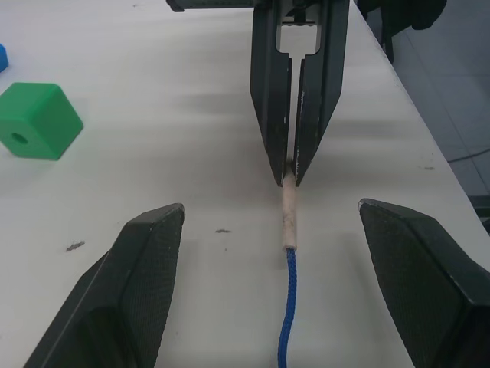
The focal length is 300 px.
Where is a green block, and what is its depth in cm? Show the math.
Location: (40, 122)
Edges: (41, 83), (41, 158)
Apparent span = 158 − 83 = 75 px
Actual span ≈ 3.9 cm
Depth = focal length × actual span ÷ apparent span = 300 × 3.9 ÷ 75 = 15.6 cm
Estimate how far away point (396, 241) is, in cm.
7.7
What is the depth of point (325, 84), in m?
0.110
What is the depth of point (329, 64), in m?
0.108
